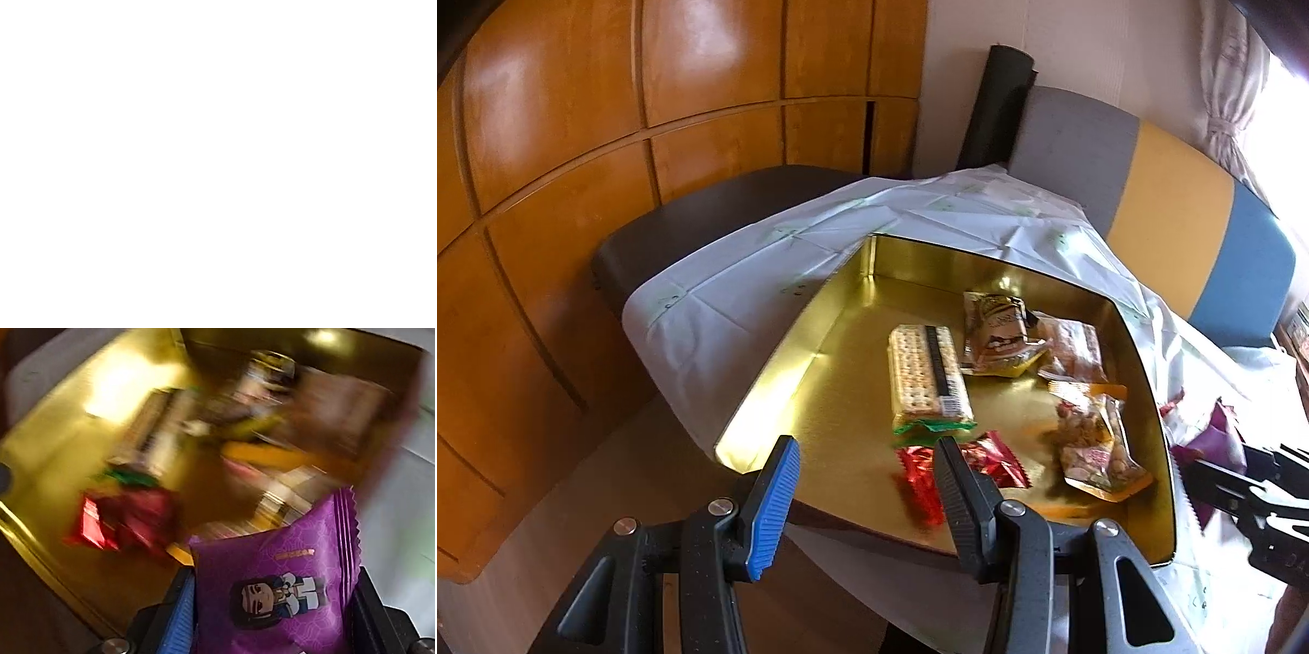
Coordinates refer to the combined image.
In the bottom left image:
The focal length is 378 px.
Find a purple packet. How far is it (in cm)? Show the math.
Position in the image: (273, 556)
Edge pixels: (196, 602), (357, 581)
Size in the image = √((357 - 196)² + (602 - 581)²) = 162 px
Real size ≈ 4.8 cm
Depth = focal length · real size / size in the image = 378 · 4.8 / 162 = 11.2 cm
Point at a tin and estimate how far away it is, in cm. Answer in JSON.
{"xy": [58, 428], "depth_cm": 30.7}
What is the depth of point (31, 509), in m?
0.274
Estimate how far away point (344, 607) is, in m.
0.101
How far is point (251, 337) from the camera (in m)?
0.347
